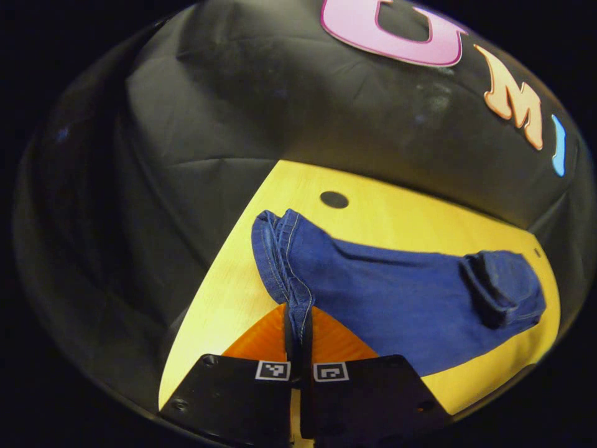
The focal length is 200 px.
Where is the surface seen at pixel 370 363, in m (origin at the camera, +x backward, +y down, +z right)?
(-0.058, 0.064, 0.029)

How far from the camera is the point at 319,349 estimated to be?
0.259ft

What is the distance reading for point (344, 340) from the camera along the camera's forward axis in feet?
0.281

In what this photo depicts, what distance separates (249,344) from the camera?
0.080 meters

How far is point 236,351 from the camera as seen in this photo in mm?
73

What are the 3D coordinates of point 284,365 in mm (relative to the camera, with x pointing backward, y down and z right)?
(-60, 64, -6)

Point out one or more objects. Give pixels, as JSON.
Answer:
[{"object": "blue jeans", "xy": [397, 298]}, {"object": "thick roll", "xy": [499, 283]}, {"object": "yellow wooden table", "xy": [403, 218]}, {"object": "stitched cuffs", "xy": [285, 261]}]

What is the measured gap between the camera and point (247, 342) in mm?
82

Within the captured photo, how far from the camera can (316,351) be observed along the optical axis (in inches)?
3.02

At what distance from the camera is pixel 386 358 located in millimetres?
60

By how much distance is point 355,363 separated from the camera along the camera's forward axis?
0.060 meters
